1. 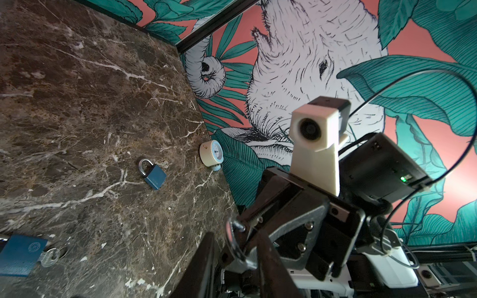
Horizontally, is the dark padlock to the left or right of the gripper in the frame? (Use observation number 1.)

Left.

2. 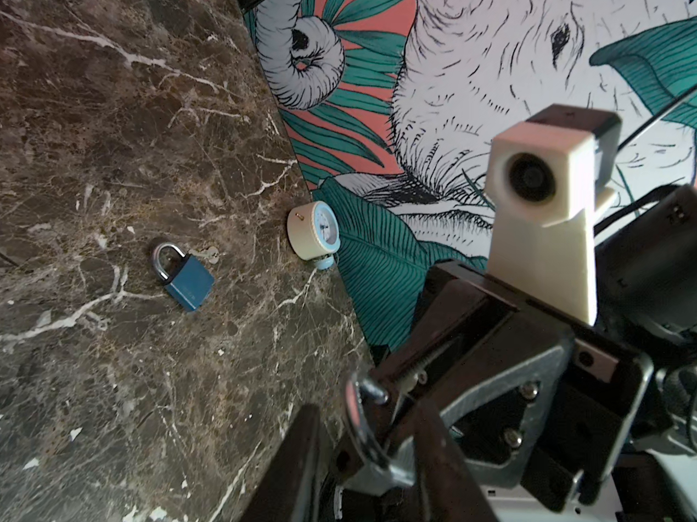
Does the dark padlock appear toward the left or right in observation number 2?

Left.

